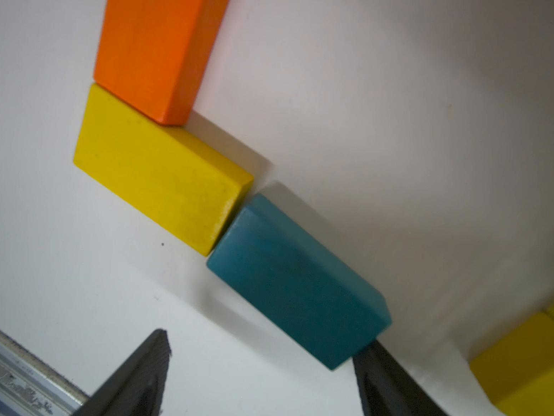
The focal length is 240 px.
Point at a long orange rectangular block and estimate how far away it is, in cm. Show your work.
Position in the image: (153, 56)
Edges: (102, 30), (205, 66)
Size in pixels = √((205 - 102)² + (66 - 30)²) = 109 px
True size ≈ 3.3 cm
Distance from the camera = focal length · true size / size in pixels = 240 · 3.3 / 109 = 7.3 cm
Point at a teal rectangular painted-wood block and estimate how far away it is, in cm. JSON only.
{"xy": [297, 282], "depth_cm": 7.7}
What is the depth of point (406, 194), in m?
0.077
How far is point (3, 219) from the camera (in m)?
0.117
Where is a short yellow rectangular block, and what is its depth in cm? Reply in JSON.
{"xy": [161, 173], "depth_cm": 8.1}
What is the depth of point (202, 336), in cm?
11.2
